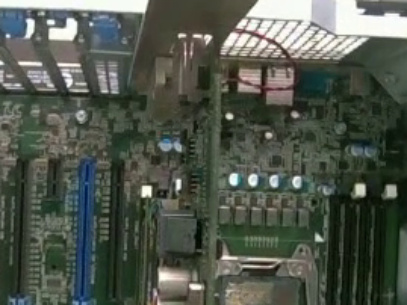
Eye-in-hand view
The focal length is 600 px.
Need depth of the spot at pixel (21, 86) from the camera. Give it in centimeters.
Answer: 37.1 cm
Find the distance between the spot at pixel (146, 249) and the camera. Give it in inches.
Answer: 15.0 in
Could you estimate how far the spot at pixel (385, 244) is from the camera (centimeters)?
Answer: 40.2 cm
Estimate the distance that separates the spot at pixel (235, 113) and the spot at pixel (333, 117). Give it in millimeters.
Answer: 65 mm
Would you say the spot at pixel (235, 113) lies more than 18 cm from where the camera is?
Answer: yes
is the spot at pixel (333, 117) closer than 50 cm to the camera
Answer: yes
